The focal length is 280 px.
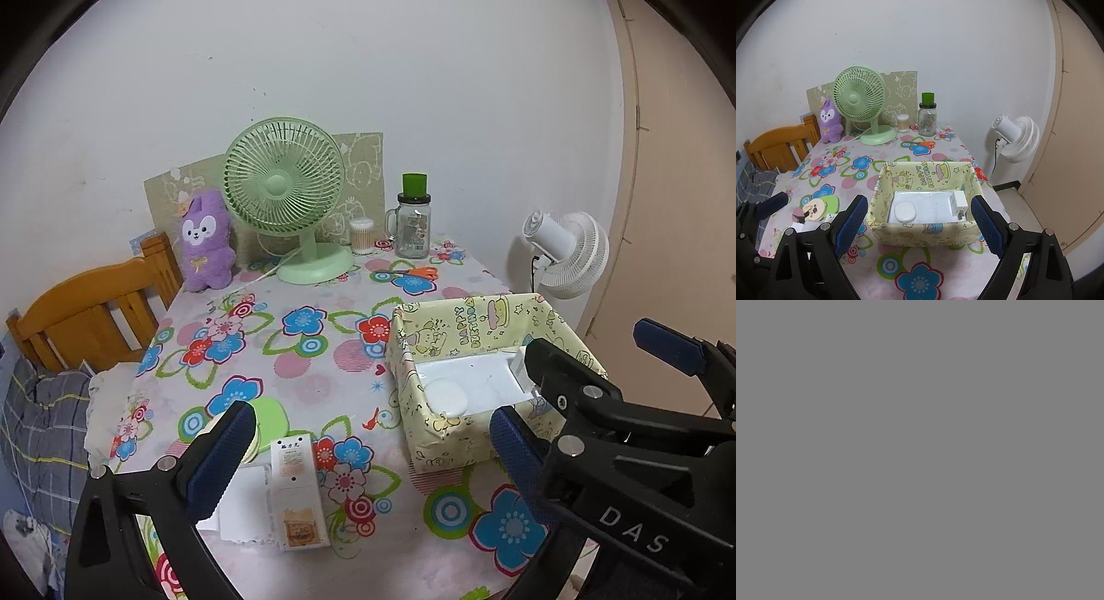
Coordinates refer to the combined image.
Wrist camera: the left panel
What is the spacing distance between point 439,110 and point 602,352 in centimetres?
129.7

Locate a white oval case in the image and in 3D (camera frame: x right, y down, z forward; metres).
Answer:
(445, 396), at (0.081, 0.079, 0.293)

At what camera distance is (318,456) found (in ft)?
0.89

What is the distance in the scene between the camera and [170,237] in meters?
0.56

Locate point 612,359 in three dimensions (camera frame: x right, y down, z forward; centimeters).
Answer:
(116.8, 17.4, 99.3)

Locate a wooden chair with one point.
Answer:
(92, 314)

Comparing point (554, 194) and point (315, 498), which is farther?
point (554, 194)

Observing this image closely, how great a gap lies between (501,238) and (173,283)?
3.178 ft

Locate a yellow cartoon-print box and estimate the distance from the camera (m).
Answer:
(460, 319), 0.318 m

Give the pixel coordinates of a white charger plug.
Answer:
(520,365)

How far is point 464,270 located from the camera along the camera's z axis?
22.54 inches

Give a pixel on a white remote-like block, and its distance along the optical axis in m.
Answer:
[297,494], 0.218 m

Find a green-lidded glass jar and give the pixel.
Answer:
(413, 226)

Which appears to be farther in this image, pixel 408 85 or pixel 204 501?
pixel 408 85

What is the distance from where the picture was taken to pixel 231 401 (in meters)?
0.33

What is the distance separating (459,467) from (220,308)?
1.606 feet

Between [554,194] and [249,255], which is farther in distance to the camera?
[554,194]

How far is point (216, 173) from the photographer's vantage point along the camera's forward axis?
0.51m

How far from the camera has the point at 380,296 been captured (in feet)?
1.65

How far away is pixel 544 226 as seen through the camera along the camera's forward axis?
638 millimetres

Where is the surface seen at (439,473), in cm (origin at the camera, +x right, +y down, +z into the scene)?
(6.7, 14.9, 24.8)

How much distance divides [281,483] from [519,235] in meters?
0.95

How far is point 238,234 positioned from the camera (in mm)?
616
